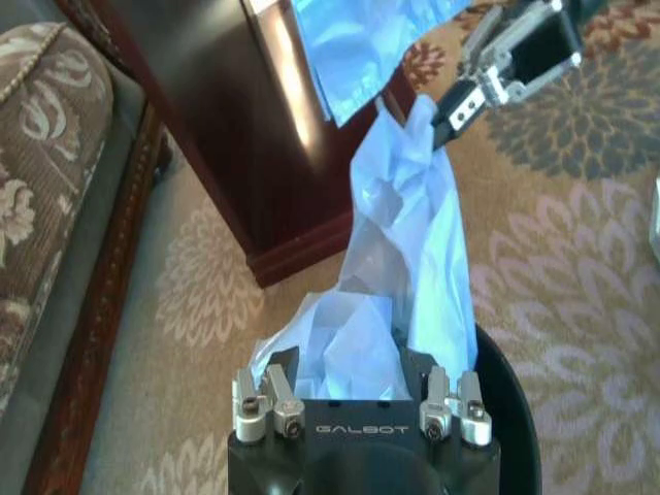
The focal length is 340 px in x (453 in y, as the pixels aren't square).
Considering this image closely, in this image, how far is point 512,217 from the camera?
636mm

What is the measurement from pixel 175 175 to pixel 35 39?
0.47m

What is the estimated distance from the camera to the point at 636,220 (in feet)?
1.80

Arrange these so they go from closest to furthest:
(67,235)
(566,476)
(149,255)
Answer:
1. (566,476)
2. (67,235)
3. (149,255)

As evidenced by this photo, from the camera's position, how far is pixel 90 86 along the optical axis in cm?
80.6

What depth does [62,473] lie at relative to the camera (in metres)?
0.56

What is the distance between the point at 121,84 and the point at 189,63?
2.355ft

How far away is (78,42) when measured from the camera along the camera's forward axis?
838 mm

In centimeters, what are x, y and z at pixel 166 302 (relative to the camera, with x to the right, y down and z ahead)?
(-43.4, 9.9, 86.8)

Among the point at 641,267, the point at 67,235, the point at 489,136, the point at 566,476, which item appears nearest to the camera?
the point at 566,476

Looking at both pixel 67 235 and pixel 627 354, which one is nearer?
pixel 627 354

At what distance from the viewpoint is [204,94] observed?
21.41 inches

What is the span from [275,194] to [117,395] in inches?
20.51

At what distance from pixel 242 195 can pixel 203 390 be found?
0.32 meters

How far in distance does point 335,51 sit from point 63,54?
2.320ft

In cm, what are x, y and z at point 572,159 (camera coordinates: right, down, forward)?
(46.7, -13.5, 65.3)

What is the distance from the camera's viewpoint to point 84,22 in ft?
3.12

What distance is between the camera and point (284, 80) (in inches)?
21.89

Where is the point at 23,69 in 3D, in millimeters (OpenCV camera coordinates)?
(-626, -275, 676)

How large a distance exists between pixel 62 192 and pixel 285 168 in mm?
421

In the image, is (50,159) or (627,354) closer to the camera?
(627,354)

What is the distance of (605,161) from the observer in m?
0.62
